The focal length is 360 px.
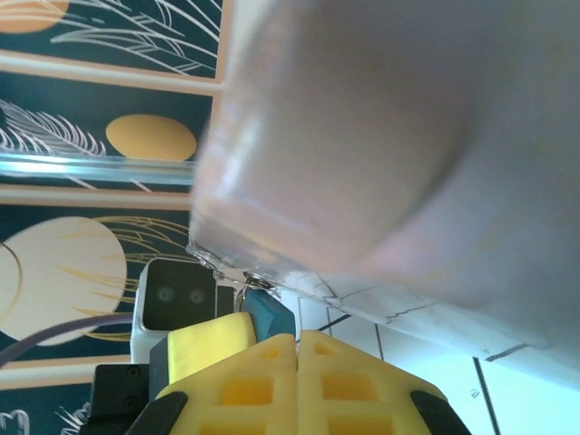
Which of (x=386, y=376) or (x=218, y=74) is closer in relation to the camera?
(x=386, y=376)

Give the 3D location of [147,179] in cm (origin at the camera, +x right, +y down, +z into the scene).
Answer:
(-32.4, -8.6, 81.2)

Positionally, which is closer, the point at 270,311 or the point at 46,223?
the point at 270,311

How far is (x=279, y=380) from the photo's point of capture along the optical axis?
0.220 ft

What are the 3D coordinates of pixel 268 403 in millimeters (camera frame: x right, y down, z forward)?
(-4, 34, 65)

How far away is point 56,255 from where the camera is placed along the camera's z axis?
27.59 inches

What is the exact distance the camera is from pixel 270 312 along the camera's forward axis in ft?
0.391

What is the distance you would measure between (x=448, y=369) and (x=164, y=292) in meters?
0.169

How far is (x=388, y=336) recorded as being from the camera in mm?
269

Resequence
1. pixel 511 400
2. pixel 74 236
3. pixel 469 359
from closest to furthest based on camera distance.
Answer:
1. pixel 511 400
2. pixel 469 359
3. pixel 74 236

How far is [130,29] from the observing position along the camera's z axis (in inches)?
20.65

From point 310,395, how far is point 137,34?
1.991ft

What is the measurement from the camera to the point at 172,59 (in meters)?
0.579

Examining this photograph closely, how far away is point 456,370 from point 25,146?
2.812ft

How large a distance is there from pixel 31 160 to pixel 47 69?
0.262 m

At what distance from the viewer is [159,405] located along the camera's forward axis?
0.060m

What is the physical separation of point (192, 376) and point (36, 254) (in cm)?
78.6

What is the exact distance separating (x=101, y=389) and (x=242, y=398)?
0.122 m

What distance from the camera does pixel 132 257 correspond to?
0.738 m

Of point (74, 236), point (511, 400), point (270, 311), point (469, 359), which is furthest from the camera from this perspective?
point (74, 236)

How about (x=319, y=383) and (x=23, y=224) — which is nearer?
(x=319, y=383)

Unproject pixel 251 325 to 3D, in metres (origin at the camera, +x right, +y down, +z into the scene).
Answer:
(-0.013, 0.038, 0.124)

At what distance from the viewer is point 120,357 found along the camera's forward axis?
651 millimetres
